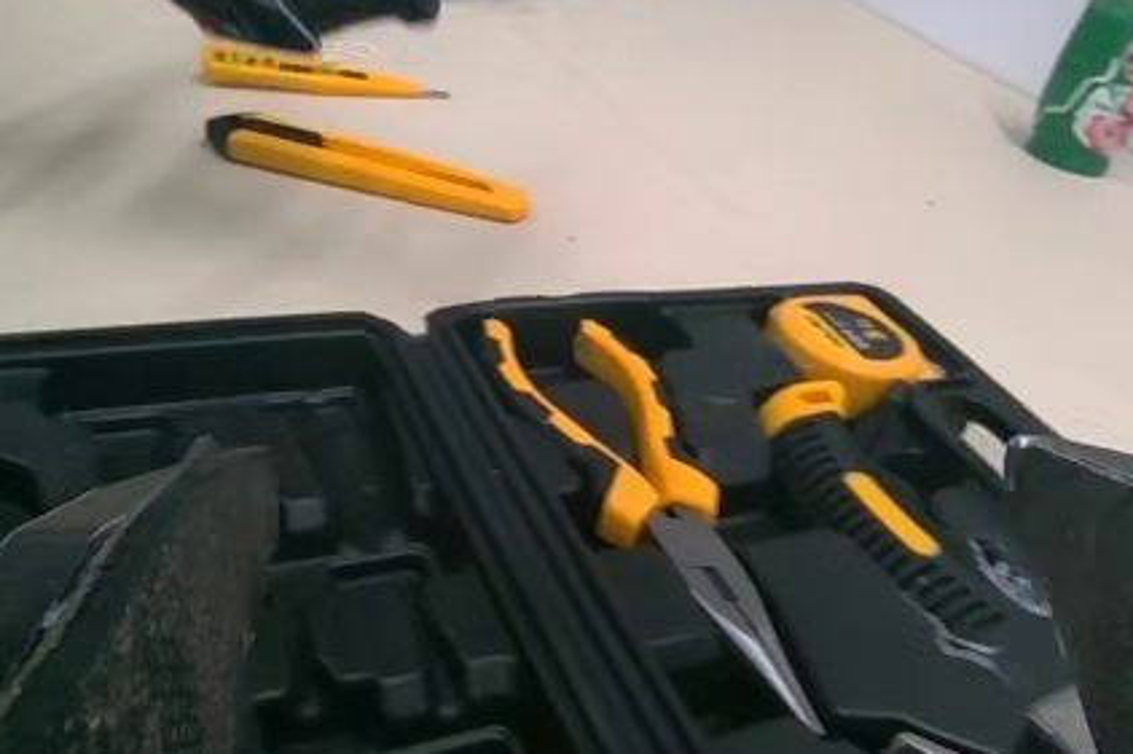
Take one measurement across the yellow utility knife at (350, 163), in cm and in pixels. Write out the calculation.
True size ~ 14.5 cm
Opposite edges: (205, 130), (529, 204)
Size in pixels = sqrt((529 - 205)**2 + (204 - 130)**2) = 332 px
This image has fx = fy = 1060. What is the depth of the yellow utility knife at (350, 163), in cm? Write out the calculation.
Distance from the camera = focal length * true size / size in pixels = 1060 * 14.5 / 332 = 46.3 cm
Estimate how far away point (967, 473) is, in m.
0.314
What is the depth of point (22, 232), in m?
0.379
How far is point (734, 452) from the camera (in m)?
0.305
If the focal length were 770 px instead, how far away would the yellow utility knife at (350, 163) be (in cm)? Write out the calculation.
Distance from the camera = focal length * true size / size in pixels = 770 * 14.5 / 332 = 33.6 cm
